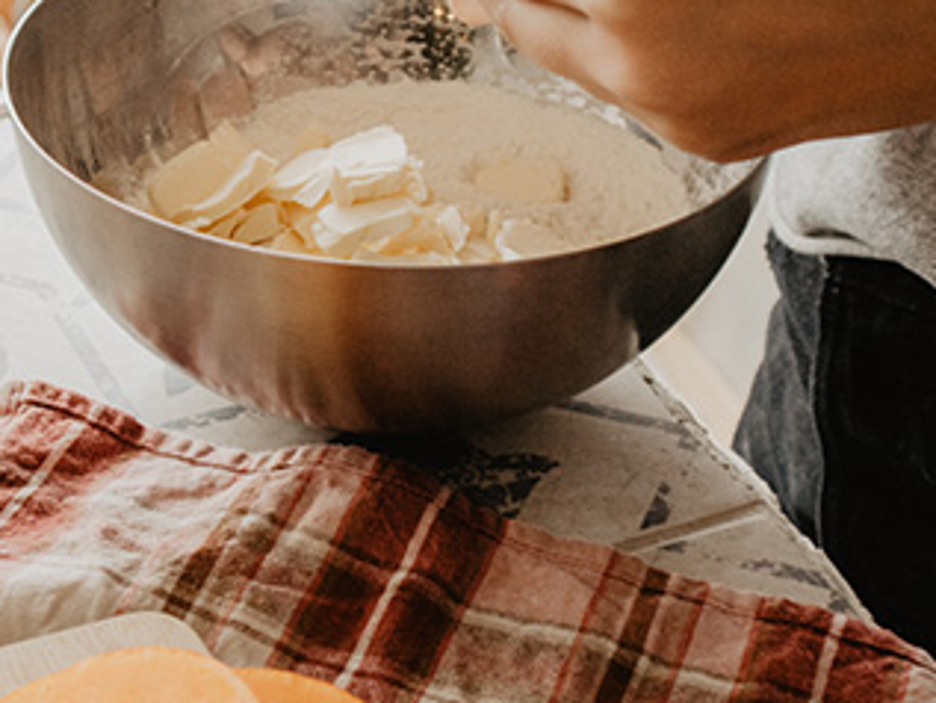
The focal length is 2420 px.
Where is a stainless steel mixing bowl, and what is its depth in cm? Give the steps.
Position in the image: (314, 311)
Opposite edges: (19, 22), (627, 358)
Size in the image = sqrt((627 - 19)**2 + (358 - 22)**2) = 695 px
Actual size ~ 18.2 cm
Distance = focal length * actual size / size in the image = 2420 * 18.2 / 695 = 63.4 cm
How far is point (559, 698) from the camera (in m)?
0.578
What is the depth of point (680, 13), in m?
0.541
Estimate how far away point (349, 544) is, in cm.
61.3
